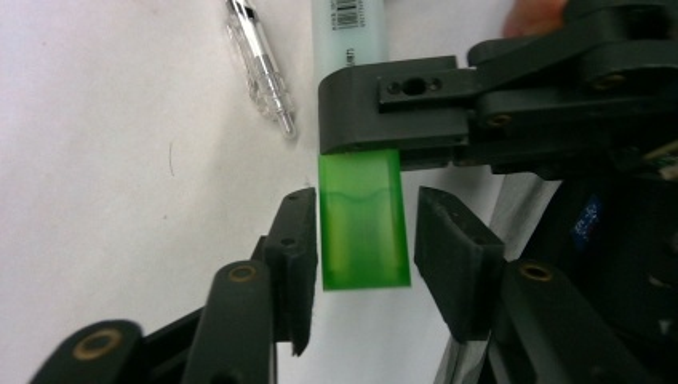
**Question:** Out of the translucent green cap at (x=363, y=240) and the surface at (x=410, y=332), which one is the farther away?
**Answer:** The surface at (x=410, y=332).

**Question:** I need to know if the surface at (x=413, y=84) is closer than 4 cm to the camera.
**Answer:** No.

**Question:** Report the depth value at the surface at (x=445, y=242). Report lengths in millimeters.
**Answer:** 84 mm.

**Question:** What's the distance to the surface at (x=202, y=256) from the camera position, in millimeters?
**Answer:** 151 mm.

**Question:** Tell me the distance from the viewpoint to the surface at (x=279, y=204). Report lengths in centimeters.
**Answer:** 15.9 cm.

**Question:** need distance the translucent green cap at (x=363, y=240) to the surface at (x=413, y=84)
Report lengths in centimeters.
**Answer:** 4.1 cm.

